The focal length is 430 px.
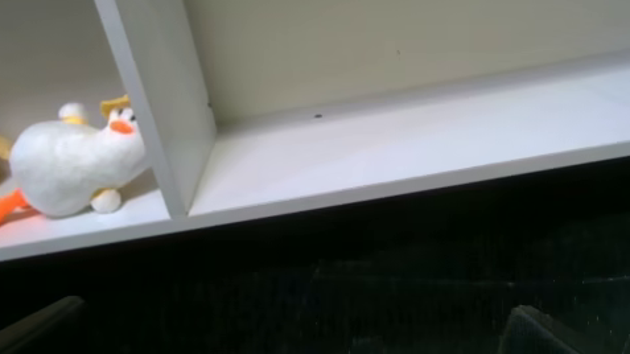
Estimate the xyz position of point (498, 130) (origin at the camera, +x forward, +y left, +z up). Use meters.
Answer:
(0.365, -0.152, 0.039)

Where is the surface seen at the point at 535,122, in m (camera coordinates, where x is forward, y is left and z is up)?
(0.368, -0.184, 0.046)

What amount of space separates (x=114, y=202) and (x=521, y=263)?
1.053ft

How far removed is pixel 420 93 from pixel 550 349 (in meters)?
0.417

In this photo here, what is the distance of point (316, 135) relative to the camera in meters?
0.414

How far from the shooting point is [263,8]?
424 millimetres

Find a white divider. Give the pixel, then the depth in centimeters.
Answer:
(148,66), 28.8 centimeters

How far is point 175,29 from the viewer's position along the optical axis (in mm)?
363

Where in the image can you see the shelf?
(473, 132)

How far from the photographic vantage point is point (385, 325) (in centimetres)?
31.2

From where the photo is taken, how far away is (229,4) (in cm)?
41.9

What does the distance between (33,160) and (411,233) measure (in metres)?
0.316

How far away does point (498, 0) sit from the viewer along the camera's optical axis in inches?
17.44

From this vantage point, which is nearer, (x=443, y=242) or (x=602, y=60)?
(x=443, y=242)

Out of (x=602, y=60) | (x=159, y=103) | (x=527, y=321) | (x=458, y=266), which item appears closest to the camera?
(x=527, y=321)

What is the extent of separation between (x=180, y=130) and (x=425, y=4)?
0.276 m

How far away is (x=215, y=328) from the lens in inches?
13.13

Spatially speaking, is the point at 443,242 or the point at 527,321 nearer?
the point at 527,321

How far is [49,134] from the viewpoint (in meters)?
0.317
